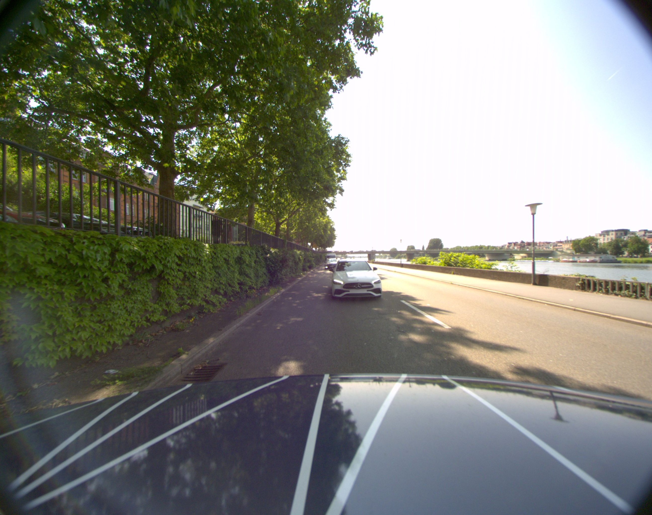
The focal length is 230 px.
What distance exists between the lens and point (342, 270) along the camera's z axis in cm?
1098

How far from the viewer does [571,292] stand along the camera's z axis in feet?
30.4

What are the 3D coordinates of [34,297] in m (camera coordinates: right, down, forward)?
(-3.35, 0.42, 2.62)

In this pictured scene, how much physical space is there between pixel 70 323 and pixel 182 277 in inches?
83.8

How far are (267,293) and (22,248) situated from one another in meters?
7.78

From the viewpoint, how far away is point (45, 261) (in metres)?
2.68

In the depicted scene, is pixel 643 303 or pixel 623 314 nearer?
pixel 623 314

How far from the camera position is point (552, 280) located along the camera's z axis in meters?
10.2

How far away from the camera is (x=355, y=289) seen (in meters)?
8.30

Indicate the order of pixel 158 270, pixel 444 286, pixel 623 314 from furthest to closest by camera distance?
1. pixel 444 286
2. pixel 623 314
3. pixel 158 270

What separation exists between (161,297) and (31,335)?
1917 mm

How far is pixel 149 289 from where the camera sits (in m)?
4.33

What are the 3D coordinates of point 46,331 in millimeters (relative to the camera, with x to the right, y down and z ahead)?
(-3255, 828, 2658)

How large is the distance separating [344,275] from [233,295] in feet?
13.5

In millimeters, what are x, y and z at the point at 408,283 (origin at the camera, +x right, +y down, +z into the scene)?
(4966, 1404, 14047)

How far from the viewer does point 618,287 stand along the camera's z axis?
7.95 metres

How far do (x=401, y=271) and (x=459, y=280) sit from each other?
9170 mm

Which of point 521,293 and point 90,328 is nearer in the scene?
point 90,328

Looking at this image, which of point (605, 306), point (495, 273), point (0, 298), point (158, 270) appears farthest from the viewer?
point (495, 273)

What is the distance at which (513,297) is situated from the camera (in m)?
8.87

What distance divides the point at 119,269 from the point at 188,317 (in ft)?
7.37

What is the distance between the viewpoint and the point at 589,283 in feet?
28.9

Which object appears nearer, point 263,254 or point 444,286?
point 263,254
